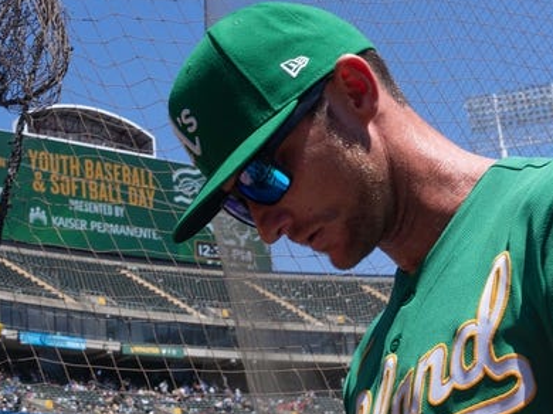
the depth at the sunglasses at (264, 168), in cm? ~99.0 centimeters
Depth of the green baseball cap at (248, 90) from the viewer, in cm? ~98.8 centimeters
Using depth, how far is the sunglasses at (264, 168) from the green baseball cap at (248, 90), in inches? ~2.9 inches
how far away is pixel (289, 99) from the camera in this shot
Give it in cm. ~97.1 centimeters
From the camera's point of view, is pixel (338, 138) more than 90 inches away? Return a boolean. false
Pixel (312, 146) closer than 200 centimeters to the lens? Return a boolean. true
